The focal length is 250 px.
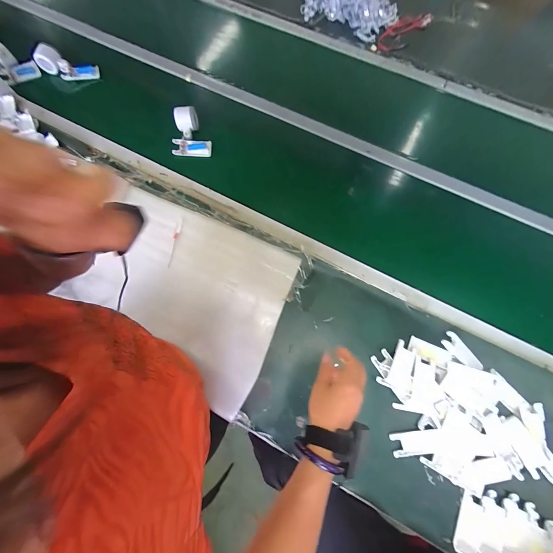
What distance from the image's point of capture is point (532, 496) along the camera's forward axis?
0.483 m

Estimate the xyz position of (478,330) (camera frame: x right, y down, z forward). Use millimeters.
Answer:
(456, 122, 574)

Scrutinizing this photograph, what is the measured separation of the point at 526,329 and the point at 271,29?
3.948ft

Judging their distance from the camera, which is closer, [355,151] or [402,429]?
[402,429]

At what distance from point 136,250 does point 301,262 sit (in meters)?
0.395

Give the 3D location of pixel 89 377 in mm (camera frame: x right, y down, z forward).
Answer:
(-173, 94, 235)

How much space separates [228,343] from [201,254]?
0.723 ft

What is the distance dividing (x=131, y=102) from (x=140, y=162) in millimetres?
420

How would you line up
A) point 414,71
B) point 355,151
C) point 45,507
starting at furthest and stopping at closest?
point 414,71, point 355,151, point 45,507

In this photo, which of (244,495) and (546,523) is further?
(244,495)

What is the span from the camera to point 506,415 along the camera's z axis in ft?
1.706

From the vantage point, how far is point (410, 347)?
559 millimetres

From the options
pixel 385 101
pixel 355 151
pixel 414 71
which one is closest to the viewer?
pixel 355 151

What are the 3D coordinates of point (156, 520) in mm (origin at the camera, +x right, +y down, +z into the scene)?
(-91, 184, 192)

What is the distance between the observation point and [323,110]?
1.136 meters

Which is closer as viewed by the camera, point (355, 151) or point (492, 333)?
point (492, 333)

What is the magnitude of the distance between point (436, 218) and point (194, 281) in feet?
2.208

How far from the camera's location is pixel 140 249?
60.5 centimetres

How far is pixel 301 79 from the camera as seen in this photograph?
104.7cm

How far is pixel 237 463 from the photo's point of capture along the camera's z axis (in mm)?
1087

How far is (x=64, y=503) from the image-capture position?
16.9 centimetres

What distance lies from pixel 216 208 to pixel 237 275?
0.191 meters

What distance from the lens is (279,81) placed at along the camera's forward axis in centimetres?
109.2
